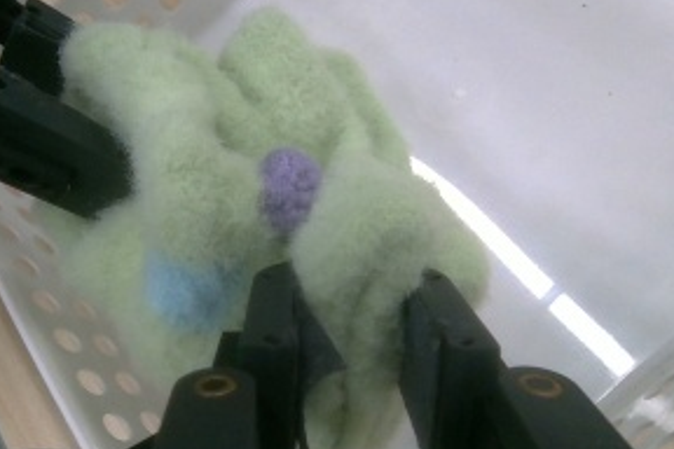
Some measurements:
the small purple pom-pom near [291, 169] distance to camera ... 10 centimeters
